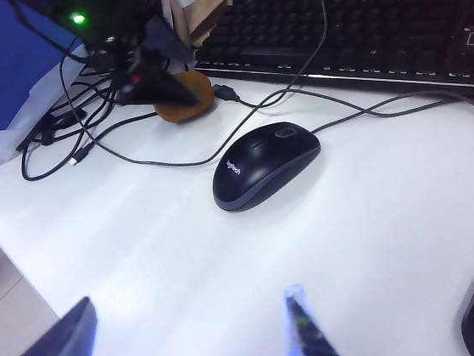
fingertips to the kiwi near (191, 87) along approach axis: 14 in
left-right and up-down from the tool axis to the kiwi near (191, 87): left by 1 in, down by 3 in
